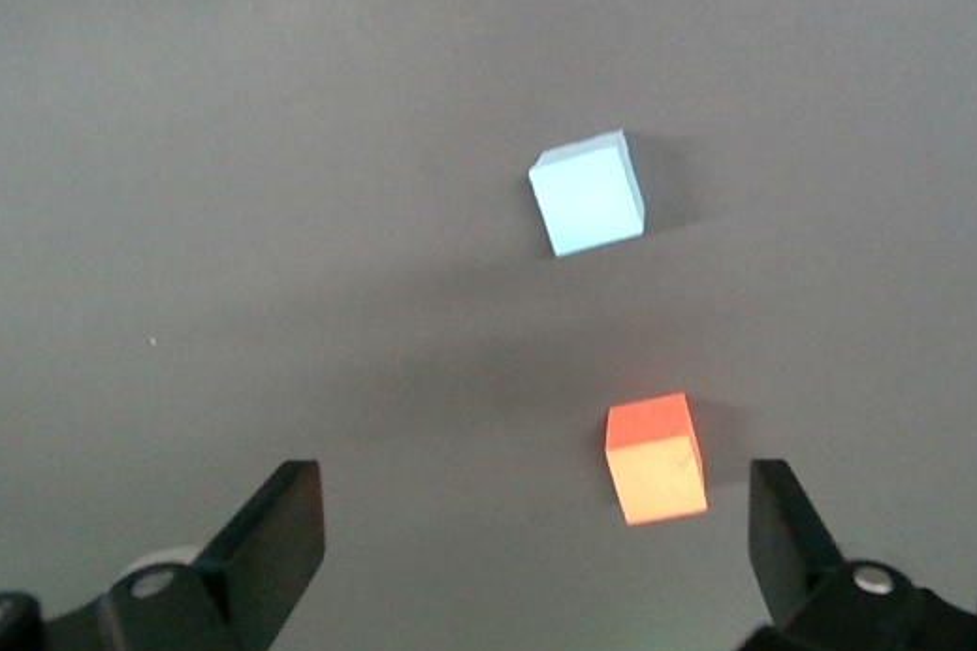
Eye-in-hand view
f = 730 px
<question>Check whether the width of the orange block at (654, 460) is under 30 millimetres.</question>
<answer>no</answer>
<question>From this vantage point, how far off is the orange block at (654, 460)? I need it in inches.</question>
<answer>Maybe 20.2 inches.</answer>
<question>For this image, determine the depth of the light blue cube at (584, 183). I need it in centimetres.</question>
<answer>The camera is 45.7 centimetres from the light blue cube at (584, 183).</answer>
